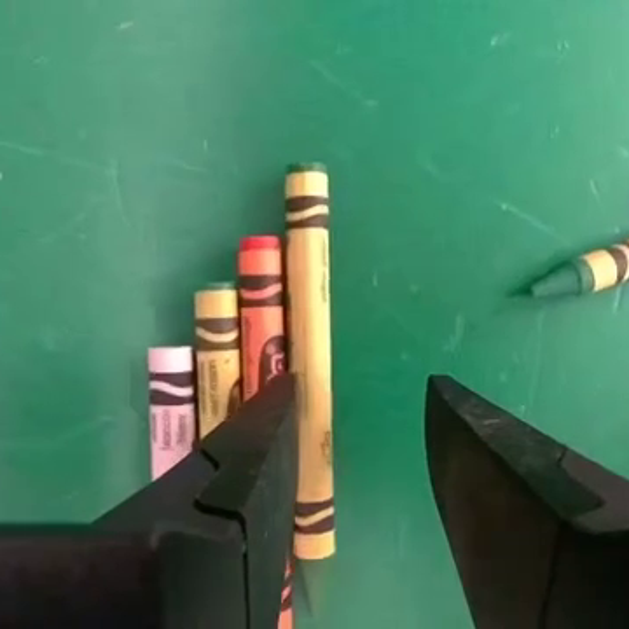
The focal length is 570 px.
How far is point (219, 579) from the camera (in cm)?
4.5
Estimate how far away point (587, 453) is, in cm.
12.7
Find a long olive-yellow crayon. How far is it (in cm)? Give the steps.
Pixel: (310, 332)
Endpoints: (305, 166), (312, 559)
Apparent size = √((312 - 305)² + (559 - 166)²) = 393 px
True size ≈ 7.8 cm
Depth = focal length × true size / apparent size = 570 × 7.8 / 393 = 11.3 cm
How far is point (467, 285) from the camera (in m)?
0.12
